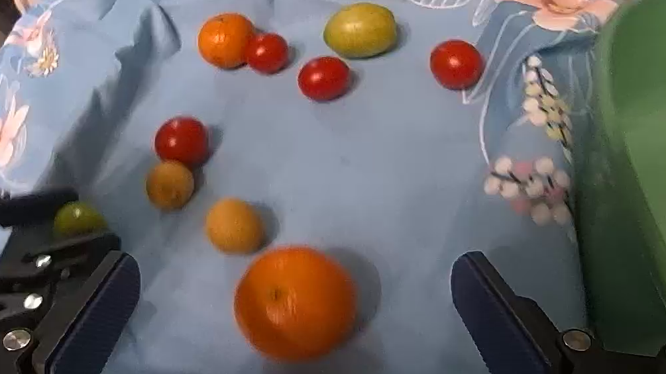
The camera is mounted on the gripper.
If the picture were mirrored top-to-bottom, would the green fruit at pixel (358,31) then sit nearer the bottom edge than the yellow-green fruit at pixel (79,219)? yes
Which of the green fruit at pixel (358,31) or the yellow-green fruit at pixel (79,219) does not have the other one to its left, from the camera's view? the yellow-green fruit
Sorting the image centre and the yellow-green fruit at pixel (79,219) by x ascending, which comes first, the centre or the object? the object
